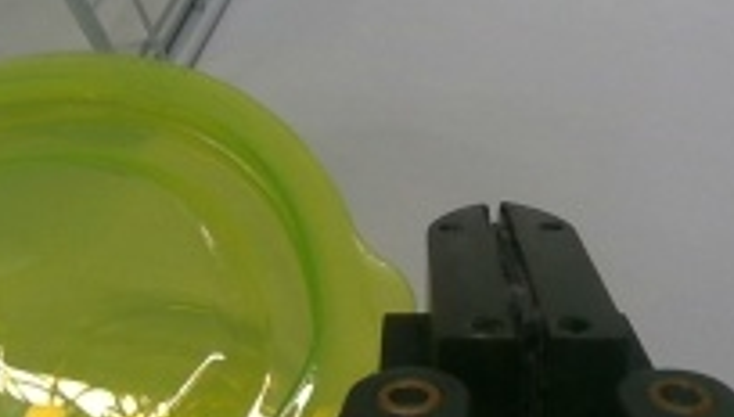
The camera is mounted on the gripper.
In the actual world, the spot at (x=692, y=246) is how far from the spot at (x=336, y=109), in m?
0.097 meters
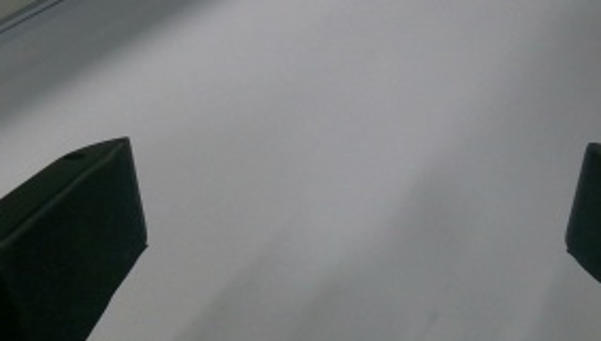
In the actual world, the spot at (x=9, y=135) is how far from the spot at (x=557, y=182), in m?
0.191 meters
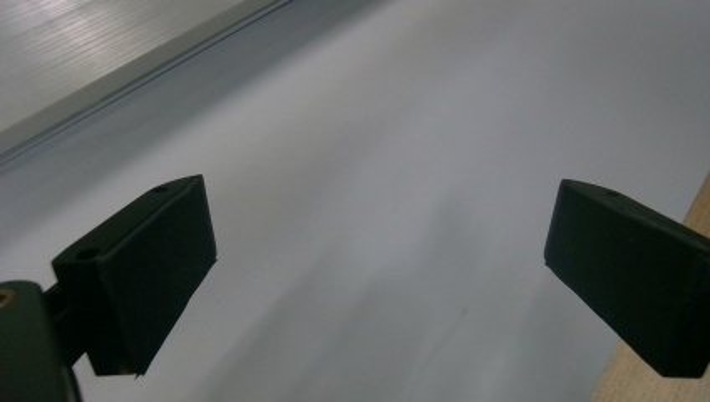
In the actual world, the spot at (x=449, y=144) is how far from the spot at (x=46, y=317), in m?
0.157 meters
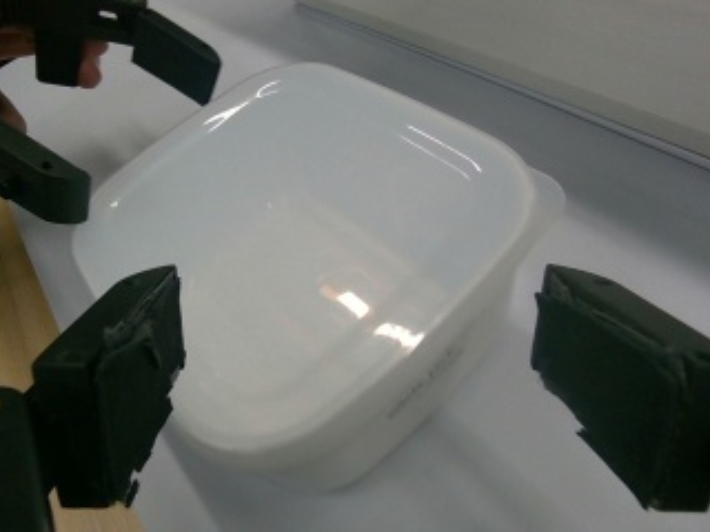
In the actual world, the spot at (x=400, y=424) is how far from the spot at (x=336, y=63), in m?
0.216 meters
